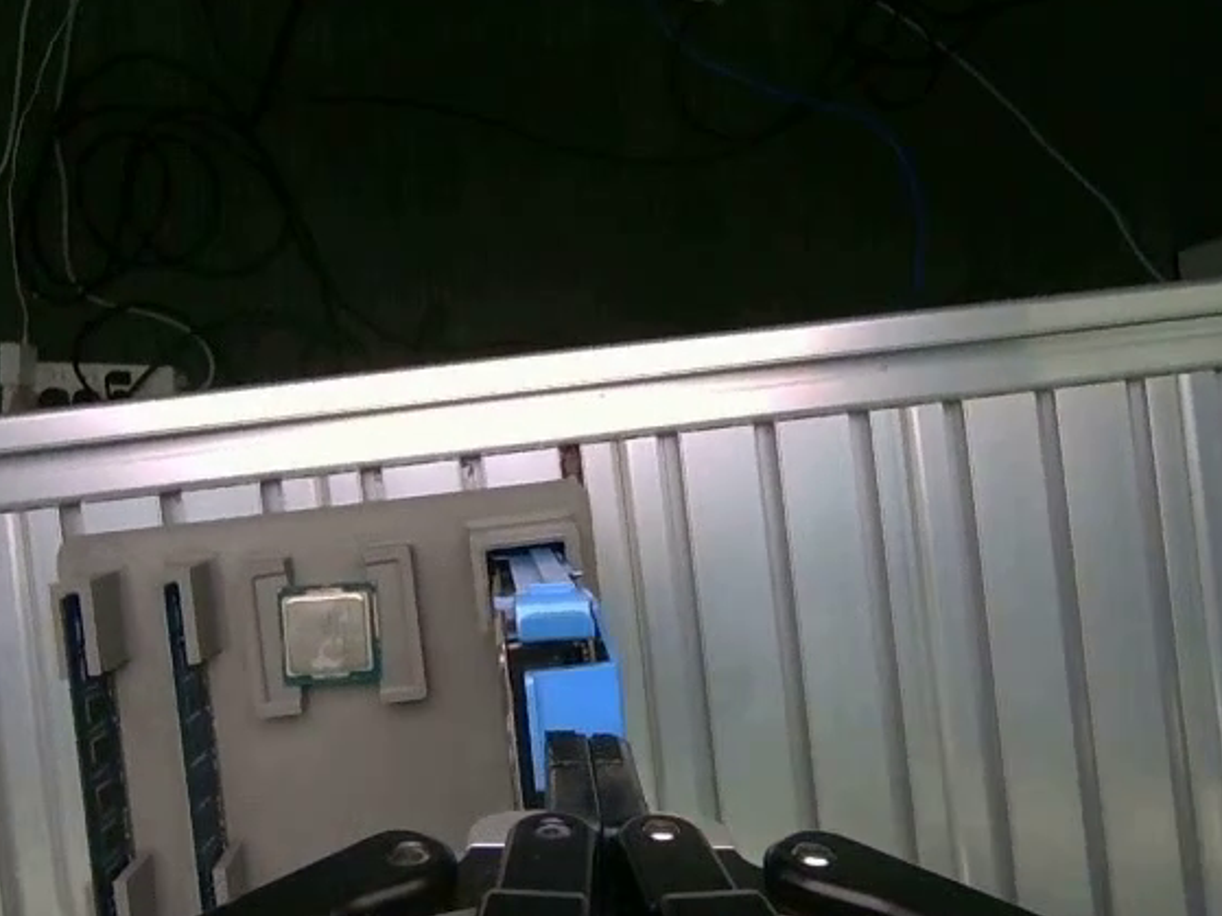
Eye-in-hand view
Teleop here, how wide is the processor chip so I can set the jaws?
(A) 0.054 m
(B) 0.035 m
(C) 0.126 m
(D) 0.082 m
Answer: (B)
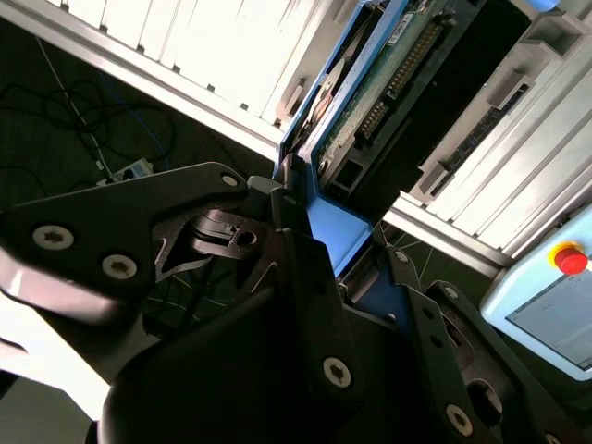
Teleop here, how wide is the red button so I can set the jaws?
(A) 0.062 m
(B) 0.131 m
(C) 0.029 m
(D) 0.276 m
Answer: (C)
